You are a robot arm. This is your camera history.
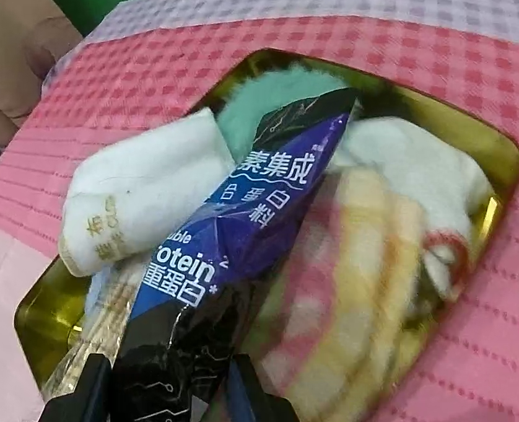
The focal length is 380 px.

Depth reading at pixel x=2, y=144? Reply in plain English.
22.8 inches or so.
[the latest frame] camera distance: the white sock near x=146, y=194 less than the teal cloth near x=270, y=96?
Yes.
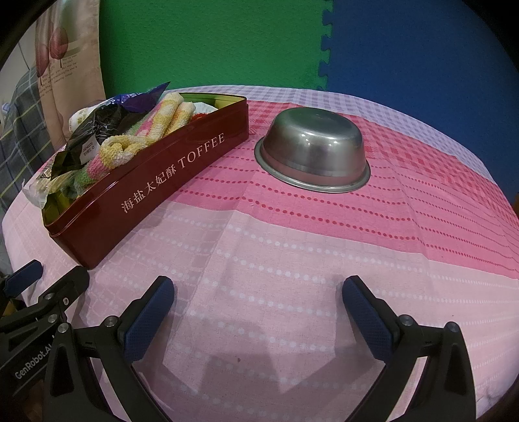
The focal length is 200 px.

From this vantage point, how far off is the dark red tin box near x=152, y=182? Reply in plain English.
5.3 inches from the camera.
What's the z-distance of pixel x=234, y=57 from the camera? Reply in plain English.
Approximately 15.5 inches.
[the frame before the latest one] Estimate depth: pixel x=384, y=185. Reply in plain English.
I'd say 5.2 inches.
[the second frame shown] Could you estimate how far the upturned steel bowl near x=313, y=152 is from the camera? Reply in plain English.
It's roughly 6.1 inches from the lens.
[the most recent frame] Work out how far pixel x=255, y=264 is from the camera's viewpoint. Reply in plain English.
Close to 4.6 inches.
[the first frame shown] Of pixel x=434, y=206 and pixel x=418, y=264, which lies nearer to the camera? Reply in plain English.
Pixel x=418, y=264 is nearer.
